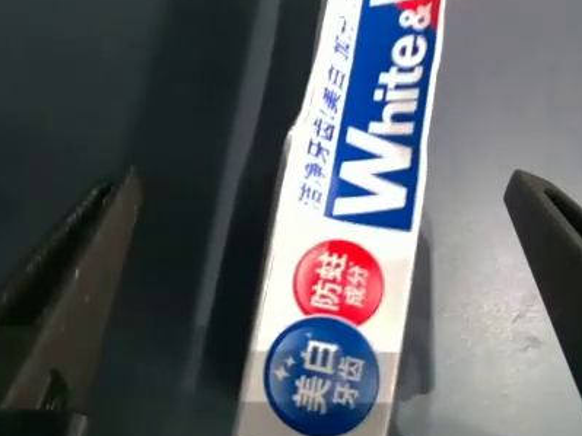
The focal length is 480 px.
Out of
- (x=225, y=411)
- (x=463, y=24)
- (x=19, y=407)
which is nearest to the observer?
(x=19, y=407)

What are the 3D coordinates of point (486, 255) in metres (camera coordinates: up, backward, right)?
(-0.012, -0.158, 0.064)

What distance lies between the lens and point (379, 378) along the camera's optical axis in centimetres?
11.2

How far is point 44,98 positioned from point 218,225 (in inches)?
3.13

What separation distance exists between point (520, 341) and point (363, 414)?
7.0 centimetres

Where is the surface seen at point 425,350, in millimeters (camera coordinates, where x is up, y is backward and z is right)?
(-41, -150, 42)

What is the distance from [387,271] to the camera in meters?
0.118

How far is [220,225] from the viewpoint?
16.3 centimetres

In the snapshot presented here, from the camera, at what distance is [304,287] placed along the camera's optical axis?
0.117 metres

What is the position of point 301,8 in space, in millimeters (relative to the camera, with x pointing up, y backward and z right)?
(80, -181, 4)

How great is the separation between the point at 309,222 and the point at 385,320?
30mm

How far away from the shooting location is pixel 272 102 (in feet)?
0.566

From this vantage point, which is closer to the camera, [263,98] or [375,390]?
[375,390]

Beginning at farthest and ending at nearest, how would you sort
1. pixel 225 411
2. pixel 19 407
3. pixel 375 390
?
pixel 225 411
pixel 375 390
pixel 19 407

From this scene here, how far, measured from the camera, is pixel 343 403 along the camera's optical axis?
0.110 metres

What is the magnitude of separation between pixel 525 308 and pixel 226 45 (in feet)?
0.453

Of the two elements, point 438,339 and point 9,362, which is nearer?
point 9,362

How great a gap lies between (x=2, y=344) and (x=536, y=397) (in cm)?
14.7

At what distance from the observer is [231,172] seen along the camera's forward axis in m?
0.167

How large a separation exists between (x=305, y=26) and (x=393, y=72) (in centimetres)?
6.3

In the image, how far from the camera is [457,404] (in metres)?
0.147

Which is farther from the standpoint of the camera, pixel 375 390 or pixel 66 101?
pixel 66 101

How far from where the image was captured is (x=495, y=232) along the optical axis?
0.523 ft
